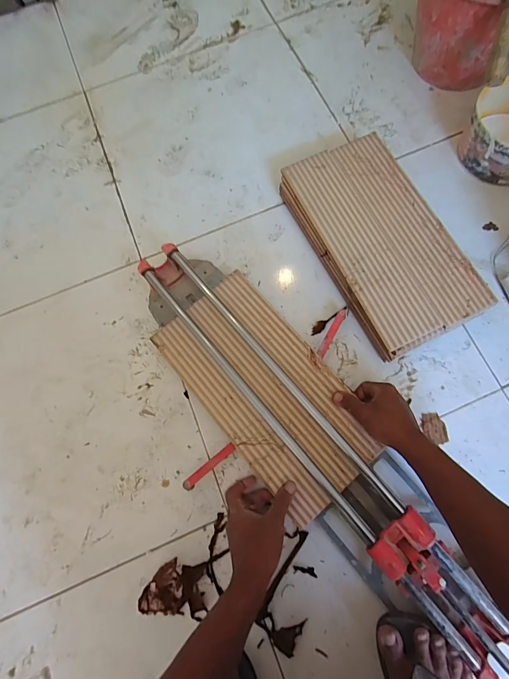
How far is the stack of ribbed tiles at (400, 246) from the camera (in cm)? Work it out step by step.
Endpoints: (326, 149), (443, 333)
True size ≈ 39.7 cm
Size in pixels = √((443 - 326)² + (333 - 149)²) = 218 px
Focal length ≈ 340 px
Depth = focal length × true size / size in pixels = 340 × 39.7 / 218 = 61.9 cm
